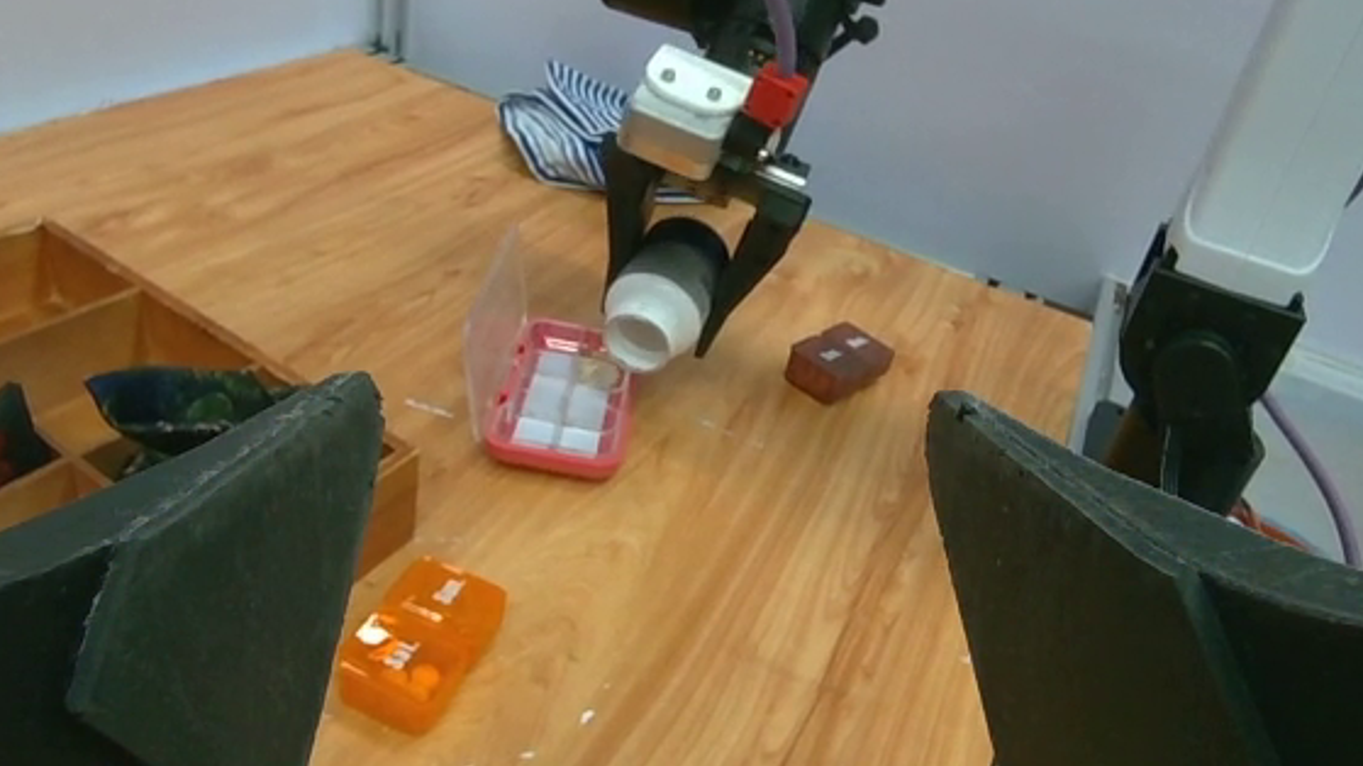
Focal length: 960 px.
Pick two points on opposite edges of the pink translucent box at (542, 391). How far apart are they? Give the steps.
Real size ~ 10.1 cm
Edges: (473, 306), (610, 475)
Size in the image = sqrt((610 - 473)**2 + (475 - 306)**2) = 218 px
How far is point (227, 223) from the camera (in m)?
0.60
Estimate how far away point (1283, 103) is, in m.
0.38
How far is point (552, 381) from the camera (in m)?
0.51
